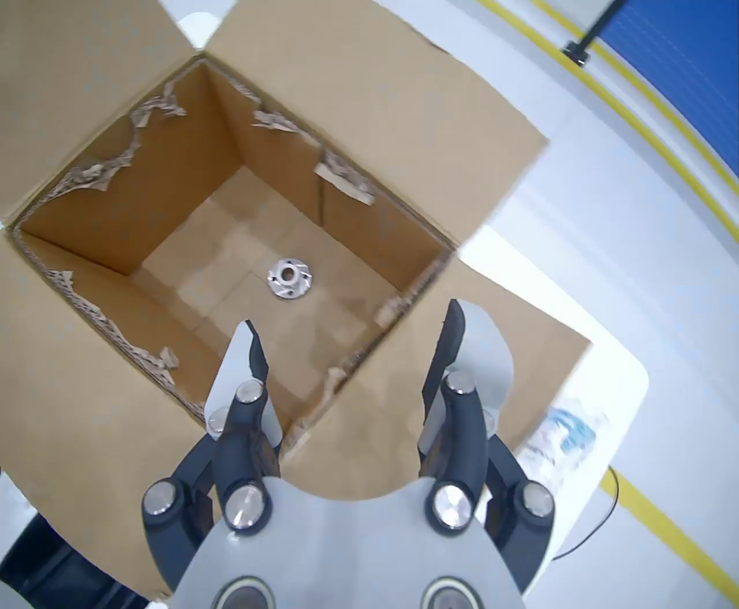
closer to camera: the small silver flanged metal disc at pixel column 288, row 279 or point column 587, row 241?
small silver flanged metal disc at pixel column 288, row 279
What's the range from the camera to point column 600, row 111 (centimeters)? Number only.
135.6
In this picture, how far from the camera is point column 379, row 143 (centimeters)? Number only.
23.7
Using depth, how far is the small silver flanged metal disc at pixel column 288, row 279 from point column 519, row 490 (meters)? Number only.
0.343
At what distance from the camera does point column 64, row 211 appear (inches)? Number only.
9.1
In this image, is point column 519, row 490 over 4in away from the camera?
Nope.
